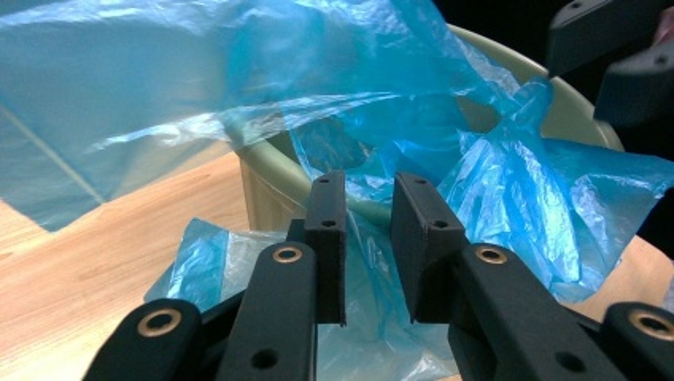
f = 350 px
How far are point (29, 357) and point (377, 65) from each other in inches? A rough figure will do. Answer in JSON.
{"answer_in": 12}
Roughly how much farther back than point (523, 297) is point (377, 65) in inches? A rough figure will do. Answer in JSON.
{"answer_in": 4}
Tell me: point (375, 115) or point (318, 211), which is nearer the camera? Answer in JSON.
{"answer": "point (318, 211)"}
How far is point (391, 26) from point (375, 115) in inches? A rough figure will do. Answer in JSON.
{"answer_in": 2}
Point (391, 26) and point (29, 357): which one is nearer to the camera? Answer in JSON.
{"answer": "point (391, 26)"}
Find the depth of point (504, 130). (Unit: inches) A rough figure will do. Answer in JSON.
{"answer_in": 6}
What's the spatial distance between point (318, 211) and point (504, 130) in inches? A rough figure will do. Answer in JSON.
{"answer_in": 4}
